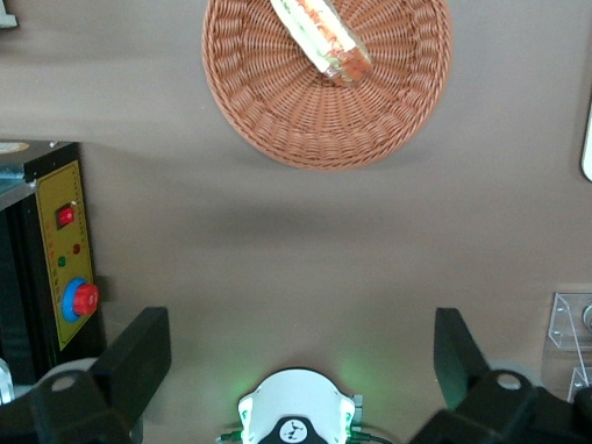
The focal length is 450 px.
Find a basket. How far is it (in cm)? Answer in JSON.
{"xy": [308, 123], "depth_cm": 59.5}
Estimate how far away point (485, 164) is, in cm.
63.2
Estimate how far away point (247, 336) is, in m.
0.70
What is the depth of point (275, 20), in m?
0.56
